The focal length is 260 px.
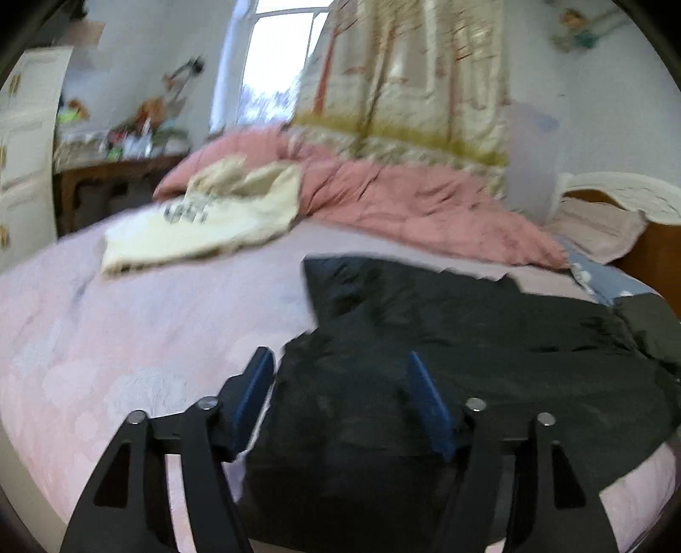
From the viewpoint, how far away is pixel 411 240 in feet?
2.078

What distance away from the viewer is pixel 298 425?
0.126m

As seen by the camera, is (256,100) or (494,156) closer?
(494,156)

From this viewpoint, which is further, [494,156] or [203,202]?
[494,156]

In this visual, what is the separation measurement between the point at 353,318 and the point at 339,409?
4.28 inches

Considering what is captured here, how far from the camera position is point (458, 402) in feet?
0.253

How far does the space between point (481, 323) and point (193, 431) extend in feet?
0.955

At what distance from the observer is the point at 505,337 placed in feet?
0.806

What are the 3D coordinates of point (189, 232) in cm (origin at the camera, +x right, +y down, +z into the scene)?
(-27.5, -9.4, 41.8)

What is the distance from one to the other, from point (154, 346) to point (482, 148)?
1.509 meters

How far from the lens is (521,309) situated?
0.298 meters

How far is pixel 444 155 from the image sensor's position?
1.160m

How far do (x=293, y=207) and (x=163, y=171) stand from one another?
1.206 meters

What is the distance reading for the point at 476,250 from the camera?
596 millimetres

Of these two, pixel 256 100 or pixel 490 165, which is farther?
pixel 256 100

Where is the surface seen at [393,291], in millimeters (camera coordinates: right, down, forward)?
(65, 9, 304)

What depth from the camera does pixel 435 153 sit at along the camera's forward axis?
1133mm

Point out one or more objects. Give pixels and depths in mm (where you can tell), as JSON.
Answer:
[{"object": "pink bedsheet", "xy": [127, 340], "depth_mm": 205}, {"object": "rumpled pink quilt", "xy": [404, 199], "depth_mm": 773}, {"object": "cluttered wooden table", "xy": [111, 169]}, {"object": "black garment", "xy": [447, 362]}]
